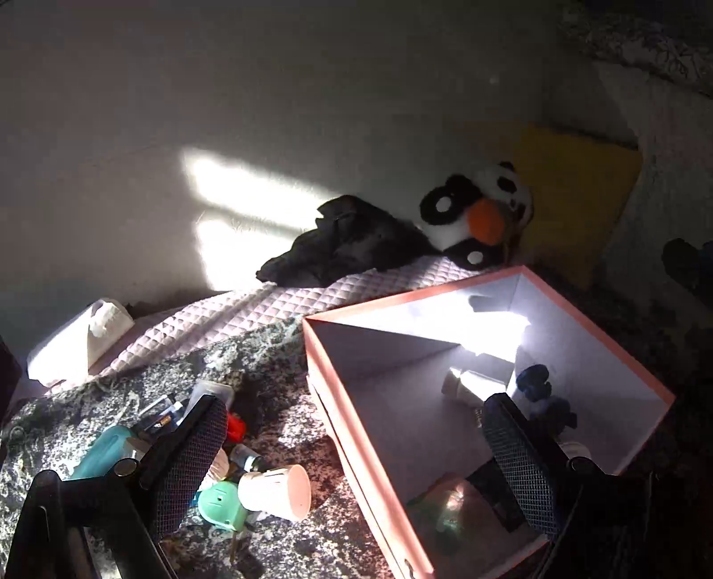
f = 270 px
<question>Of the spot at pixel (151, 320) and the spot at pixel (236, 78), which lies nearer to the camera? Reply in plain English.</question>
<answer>In the comparison between the spot at pixel (151, 320) and the spot at pixel (236, 78), the closer to the camera is the spot at pixel (236, 78).</answer>
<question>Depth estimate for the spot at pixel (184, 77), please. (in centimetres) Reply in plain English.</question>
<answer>The distance between the lens and the spot at pixel (184, 77) is 41.8 centimetres.</answer>
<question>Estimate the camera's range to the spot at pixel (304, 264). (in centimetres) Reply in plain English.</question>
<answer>The camera's distance to the spot at pixel (304, 264) comes out to 61.6 centimetres.</answer>
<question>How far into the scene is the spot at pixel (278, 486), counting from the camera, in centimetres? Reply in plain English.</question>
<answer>The spot at pixel (278, 486) sits 25.3 centimetres from the camera.</answer>
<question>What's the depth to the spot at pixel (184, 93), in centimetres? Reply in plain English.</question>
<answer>The photo places the spot at pixel (184, 93) at a depth of 43.5 centimetres.</answer>
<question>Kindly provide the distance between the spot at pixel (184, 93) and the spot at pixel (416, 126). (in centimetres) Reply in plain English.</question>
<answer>A straight line from the spot at pixel (184, 93) to the spot at pixel (416, 126) would be 48.8 centimetres long.</answer>
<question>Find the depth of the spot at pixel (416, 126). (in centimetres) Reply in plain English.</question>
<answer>Relative to the camera, the spot at pixel (416, 126) sits at a depth of 63.8 centimetres.</answer>
